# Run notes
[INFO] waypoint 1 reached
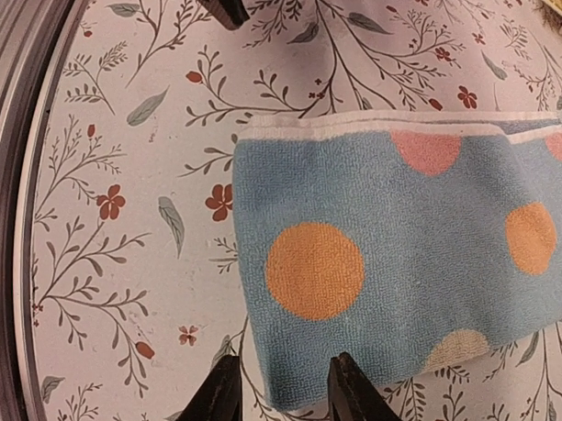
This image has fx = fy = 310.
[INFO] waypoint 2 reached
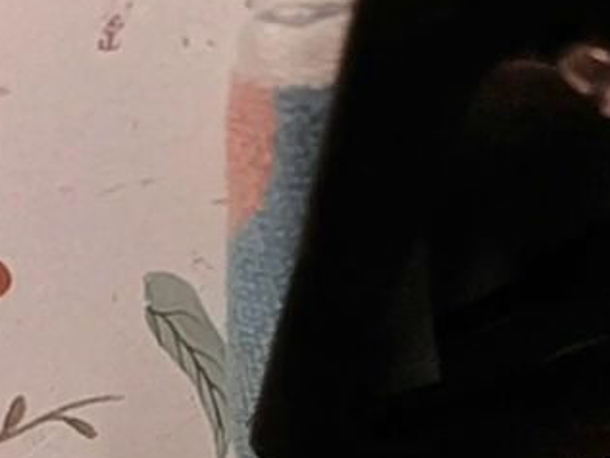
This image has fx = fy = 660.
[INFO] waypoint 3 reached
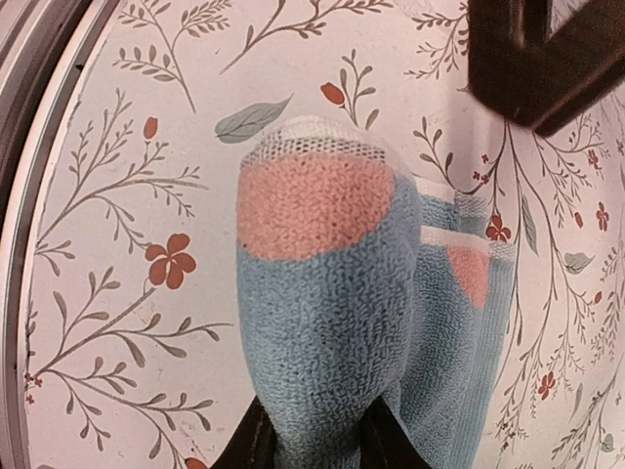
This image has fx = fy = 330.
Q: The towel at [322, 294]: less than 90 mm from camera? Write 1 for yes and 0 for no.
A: 1
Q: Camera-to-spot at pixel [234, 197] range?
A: about 111 mm
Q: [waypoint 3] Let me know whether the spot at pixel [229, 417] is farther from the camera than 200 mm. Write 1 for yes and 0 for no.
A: 0
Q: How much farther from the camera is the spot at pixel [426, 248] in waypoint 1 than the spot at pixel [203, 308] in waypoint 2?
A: 43 mm
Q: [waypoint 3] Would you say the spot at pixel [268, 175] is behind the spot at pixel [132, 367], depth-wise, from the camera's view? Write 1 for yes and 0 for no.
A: 0
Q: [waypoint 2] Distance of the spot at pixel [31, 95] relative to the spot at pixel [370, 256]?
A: about 59 mm
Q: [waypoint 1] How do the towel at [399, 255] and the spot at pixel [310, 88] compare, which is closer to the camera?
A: the towel at [399, 255]
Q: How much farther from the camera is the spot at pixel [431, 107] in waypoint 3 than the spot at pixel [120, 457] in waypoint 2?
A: 36 mm
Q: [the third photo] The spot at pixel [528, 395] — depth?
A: about 128 mm
